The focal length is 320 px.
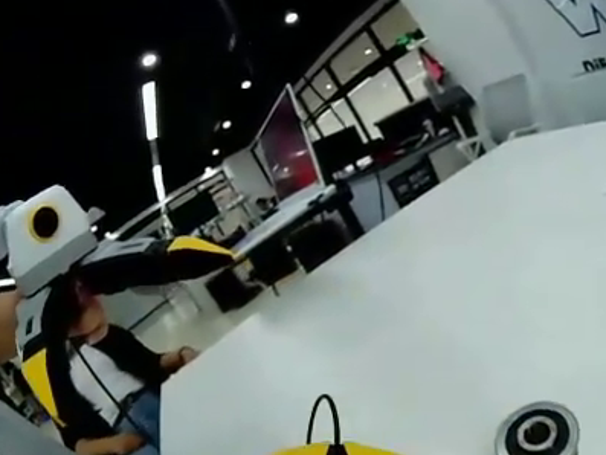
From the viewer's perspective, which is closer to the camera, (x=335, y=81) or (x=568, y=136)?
(x=568, y=136)

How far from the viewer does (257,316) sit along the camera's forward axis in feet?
1.754

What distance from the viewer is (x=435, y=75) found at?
7.116 feet

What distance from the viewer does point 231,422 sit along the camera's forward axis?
265 millimetres

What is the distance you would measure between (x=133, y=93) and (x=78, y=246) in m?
3.191

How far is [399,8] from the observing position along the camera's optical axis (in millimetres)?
2839

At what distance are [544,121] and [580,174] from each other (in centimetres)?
167.4

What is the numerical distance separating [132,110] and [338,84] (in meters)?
2.683

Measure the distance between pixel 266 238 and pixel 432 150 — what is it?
1896 mm

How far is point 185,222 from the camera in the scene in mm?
3557

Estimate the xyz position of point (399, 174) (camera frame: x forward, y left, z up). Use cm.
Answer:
(208.1, -63.0, 36.5)

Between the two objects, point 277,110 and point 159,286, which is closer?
point 159,286

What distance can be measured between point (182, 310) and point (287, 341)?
161.83 inches

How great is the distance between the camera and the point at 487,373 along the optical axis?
0.165 m

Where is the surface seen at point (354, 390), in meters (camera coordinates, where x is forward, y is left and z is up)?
(0.223, -0.039, -0.124)

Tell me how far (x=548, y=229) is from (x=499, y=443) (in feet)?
0.897

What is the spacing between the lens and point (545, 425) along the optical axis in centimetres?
9.1

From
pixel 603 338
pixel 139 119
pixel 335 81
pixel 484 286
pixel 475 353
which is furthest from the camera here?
pixel 335 81

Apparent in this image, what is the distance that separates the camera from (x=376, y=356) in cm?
25.2

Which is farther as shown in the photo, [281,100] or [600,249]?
[281,100]

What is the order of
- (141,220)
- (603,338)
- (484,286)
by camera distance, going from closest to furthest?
1. (603,338)
2. (484,286)
3. (141,220)

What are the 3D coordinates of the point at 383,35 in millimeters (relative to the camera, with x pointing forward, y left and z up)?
(3219, -853, 2277)

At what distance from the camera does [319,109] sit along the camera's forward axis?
462.3cm
